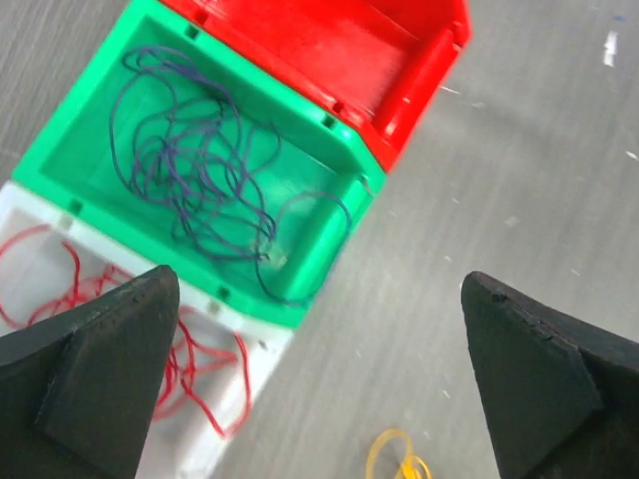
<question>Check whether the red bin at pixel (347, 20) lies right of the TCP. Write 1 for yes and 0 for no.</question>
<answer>1</answer>
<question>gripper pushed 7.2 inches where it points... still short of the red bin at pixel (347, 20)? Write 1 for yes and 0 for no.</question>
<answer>1</answer>
